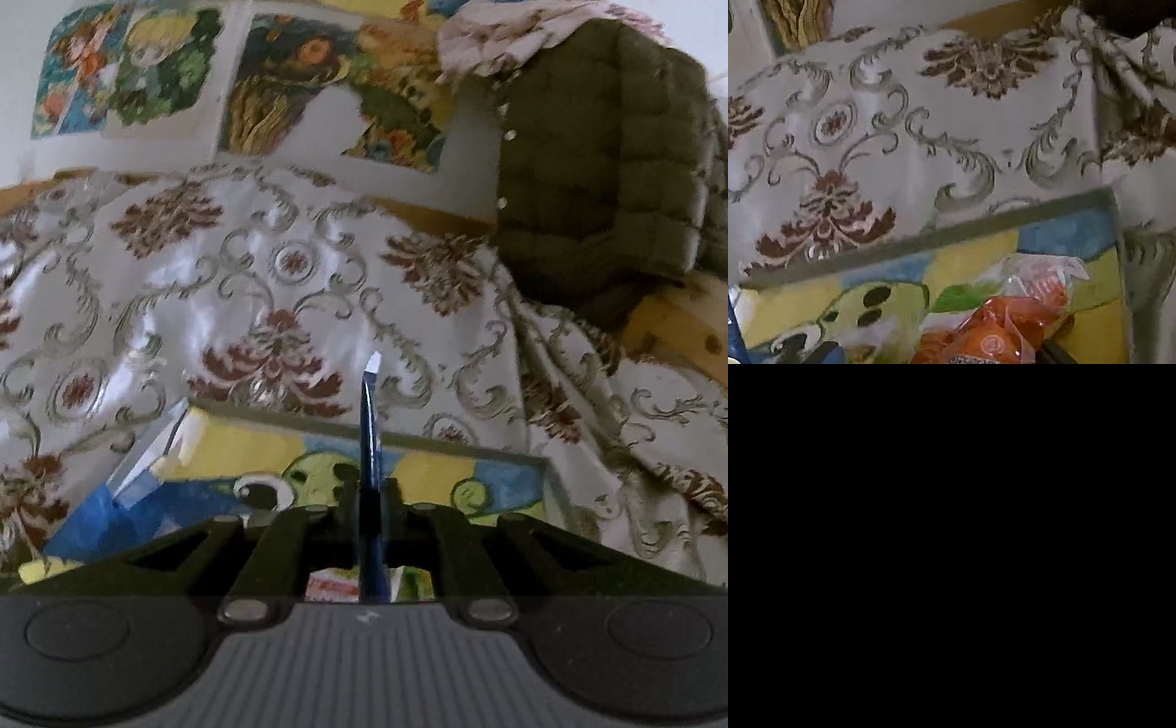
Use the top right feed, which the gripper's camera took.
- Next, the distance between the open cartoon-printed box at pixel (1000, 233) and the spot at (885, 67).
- 0.359 metres
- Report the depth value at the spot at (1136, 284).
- 0.243 metres
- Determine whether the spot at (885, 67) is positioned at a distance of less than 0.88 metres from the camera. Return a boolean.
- true
